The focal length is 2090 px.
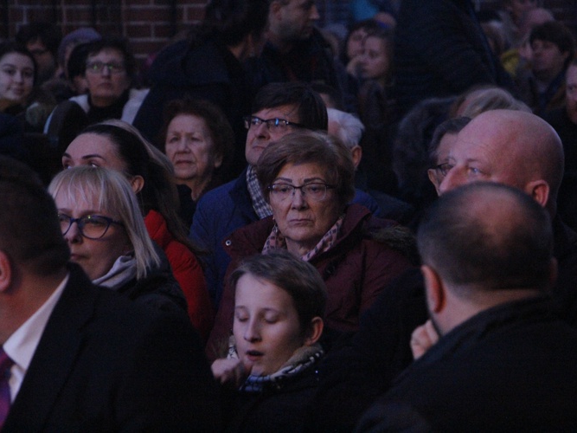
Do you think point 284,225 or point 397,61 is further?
point 397,61

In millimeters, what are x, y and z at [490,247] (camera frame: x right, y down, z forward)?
(424, 64, 4382)

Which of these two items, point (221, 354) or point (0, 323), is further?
point (221, 354)

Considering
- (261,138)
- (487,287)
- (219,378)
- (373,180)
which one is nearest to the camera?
(487,287)

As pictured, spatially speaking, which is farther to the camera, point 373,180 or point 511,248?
point 373,180

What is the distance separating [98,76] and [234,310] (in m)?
6.32

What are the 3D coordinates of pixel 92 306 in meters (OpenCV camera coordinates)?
(-0.47, 0.22, 4.98)

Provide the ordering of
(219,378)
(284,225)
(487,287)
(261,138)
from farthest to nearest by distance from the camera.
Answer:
(261,138) → (284,225) → (219,378) → (487,287)

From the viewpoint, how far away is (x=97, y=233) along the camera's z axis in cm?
693

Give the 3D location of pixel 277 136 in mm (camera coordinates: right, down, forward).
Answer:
(-52, -369, 9641)

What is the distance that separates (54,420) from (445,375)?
3.35 ft

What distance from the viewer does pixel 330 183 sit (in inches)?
316

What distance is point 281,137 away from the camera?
29.0 feet

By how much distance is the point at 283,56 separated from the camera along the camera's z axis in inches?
516

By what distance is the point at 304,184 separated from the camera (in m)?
8.04

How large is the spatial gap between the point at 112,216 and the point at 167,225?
141 centimetres

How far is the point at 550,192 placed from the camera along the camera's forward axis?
257 inches

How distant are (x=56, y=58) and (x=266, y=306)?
34.2ft

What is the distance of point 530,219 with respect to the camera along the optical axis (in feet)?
14.9

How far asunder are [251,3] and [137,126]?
0.98 metres

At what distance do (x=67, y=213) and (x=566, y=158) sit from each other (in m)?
6.34

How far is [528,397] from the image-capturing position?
4.13 metres

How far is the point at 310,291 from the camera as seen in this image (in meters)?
6.89
